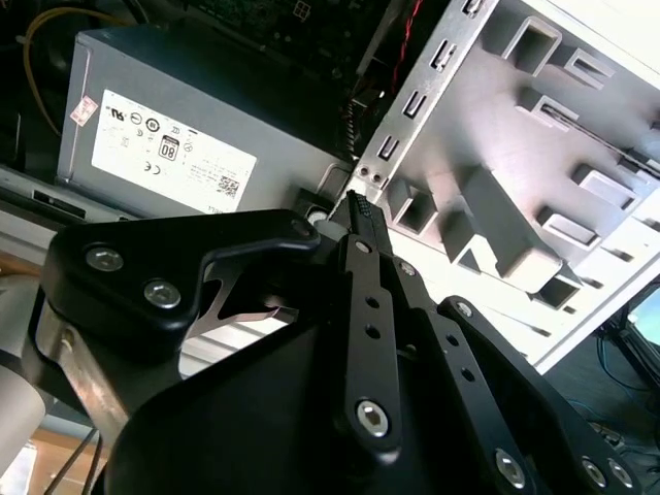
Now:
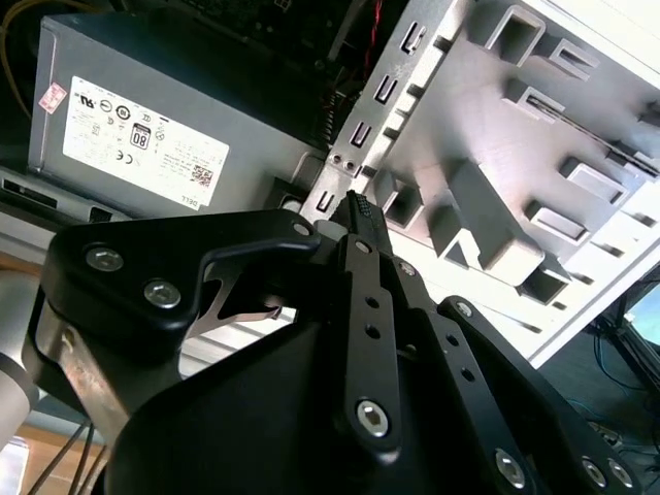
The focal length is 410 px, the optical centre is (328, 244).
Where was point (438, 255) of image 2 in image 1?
[451, 260]
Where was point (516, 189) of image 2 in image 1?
[528, 195]
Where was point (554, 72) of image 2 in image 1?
[568, 81]
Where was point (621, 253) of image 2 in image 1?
[631, 258]
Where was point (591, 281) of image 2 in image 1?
[601, 285]
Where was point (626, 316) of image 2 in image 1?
[629, 317]
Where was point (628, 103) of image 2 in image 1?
[641, 111]
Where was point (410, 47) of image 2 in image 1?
[440, 64]
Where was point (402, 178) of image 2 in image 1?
[416, 185]
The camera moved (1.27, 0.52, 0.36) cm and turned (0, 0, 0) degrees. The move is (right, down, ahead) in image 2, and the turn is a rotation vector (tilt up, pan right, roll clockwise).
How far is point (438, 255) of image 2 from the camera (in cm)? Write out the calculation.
In image 1: (451, 260)
Lens distortion: small
With the camera's turn undone = (451, 260) rotated by (0, 0, 0) degrees = (451, 260)
Shift in x = 451 - 438 = 13 px
Pixels from centre = 451 - 328 = 123 px
Depth = (focal length × move right - pixels from centre × move ahead) / shift = (410 × 1.27 - 123 × 0.36) / 13 = (520.7 - 44.28) / 13 = 476.42 / 13 = 36.6 cm
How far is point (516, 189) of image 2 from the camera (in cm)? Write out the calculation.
In image 1: (528, 195)
Lens distortion: small
With the camera's turn undone = (528, 195) rotated by (0, 0, 0) degrees = (528, 195)
Shift in x = 528 - 516 = 12 px
Pixels from centre = 528 - 328 = 200 px
Depth = (focal length × move right - pixels from centre × move ahead) / shift = (410 × 1.27 - 200 × 0.36) / 12 = (520.7 - 72) / 12 = 448.7 / 12 = 37.4 cm
